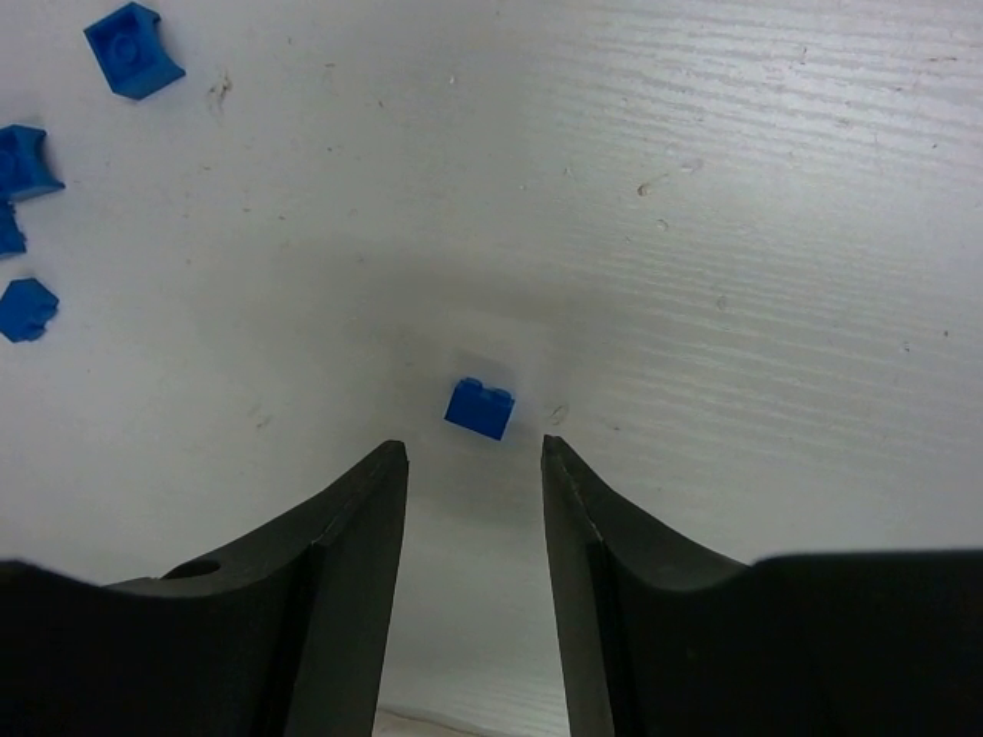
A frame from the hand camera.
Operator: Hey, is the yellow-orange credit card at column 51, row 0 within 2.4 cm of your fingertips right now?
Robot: I can't spot any yellow-orange credit card.
Operator: Find a blue lego. Give the pixel, then the depth in centimeters.
Robot: column 479, row 409, 16 cm
